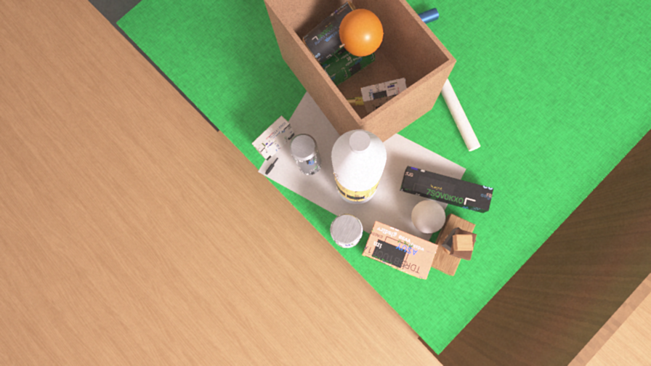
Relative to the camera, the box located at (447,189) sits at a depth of 84 cm.
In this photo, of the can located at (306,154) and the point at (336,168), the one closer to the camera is the point at (336,168).
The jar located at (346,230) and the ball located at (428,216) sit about 17 cm from each other.
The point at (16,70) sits 192 cm from the camera.
